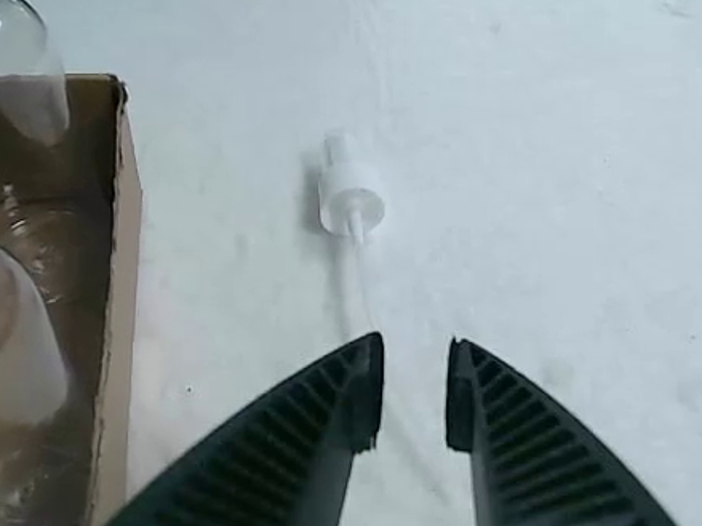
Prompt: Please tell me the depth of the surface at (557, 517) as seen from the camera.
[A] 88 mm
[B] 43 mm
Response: [A]

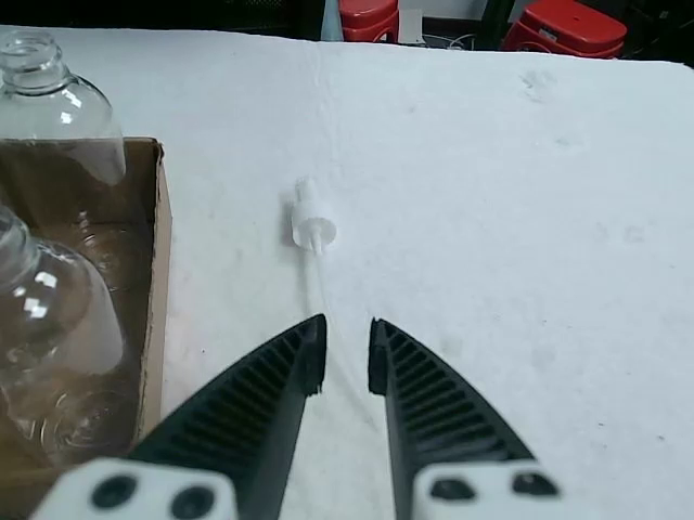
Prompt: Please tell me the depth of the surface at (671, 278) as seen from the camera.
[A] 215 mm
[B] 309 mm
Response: [B]

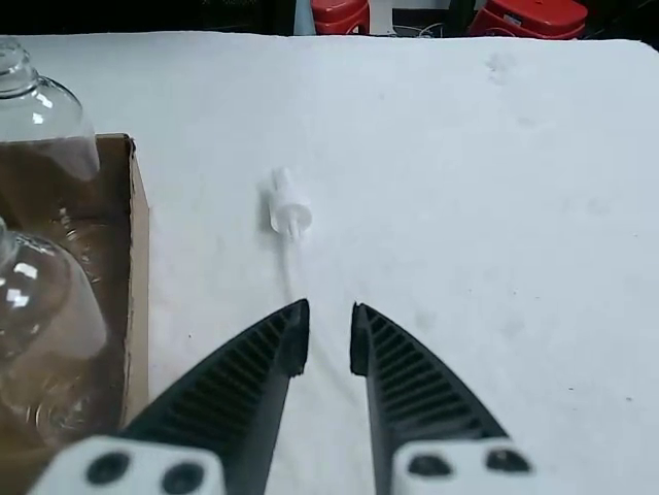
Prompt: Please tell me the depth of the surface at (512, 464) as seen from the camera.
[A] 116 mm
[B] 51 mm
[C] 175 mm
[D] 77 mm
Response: [D]

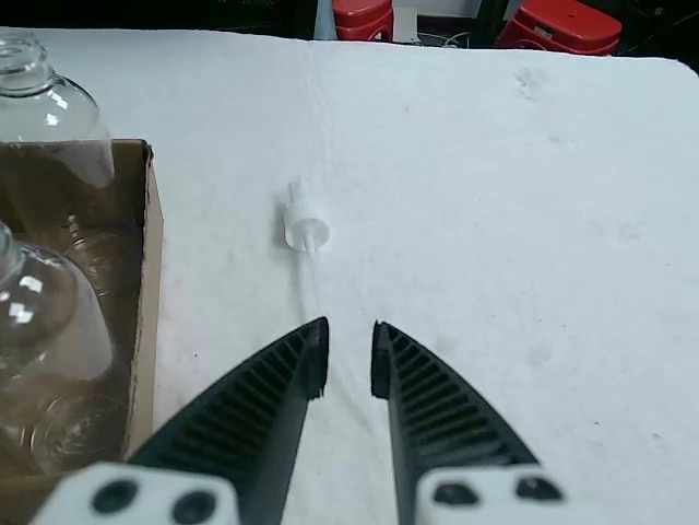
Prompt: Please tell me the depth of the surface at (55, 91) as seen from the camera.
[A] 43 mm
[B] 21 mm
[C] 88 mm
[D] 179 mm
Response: [D]

